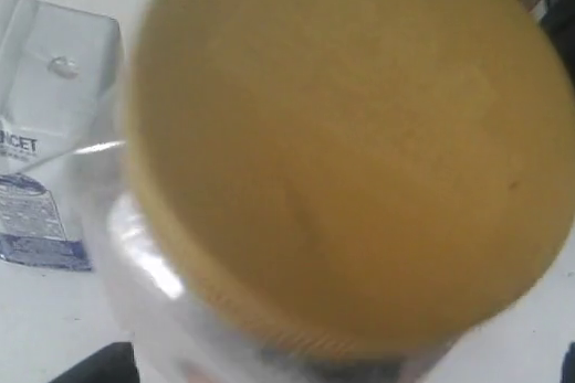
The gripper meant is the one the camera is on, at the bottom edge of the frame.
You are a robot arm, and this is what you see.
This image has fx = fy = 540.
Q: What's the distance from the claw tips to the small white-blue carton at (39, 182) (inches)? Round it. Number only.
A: 4
